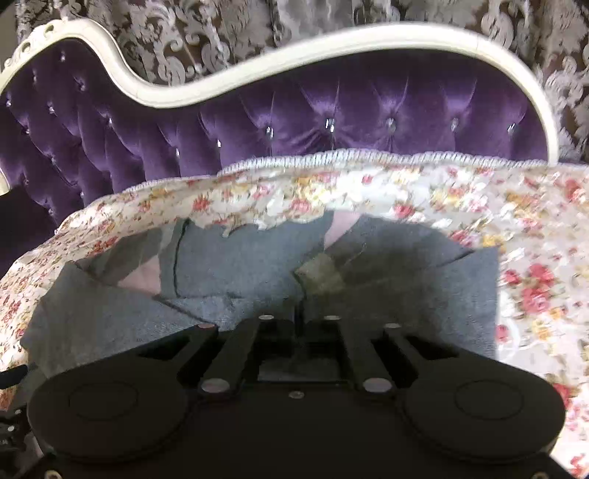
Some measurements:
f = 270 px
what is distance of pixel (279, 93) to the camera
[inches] 13.7 in
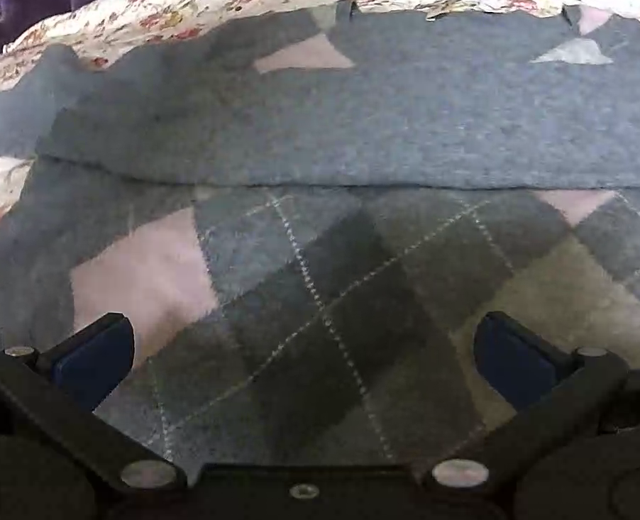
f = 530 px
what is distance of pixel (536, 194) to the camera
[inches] 6.7 in
